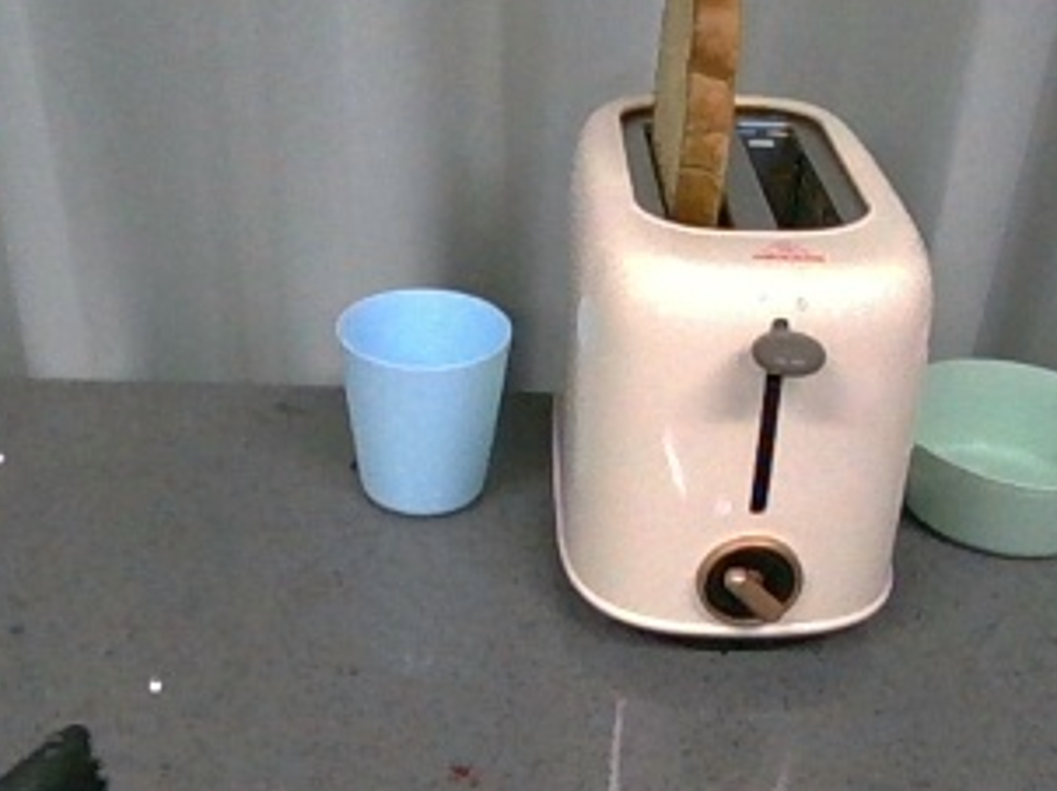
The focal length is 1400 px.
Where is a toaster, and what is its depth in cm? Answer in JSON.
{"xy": [733, 428], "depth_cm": 49.5}
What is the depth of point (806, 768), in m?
0.506
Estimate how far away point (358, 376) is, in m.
0.605
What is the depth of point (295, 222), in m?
0.708
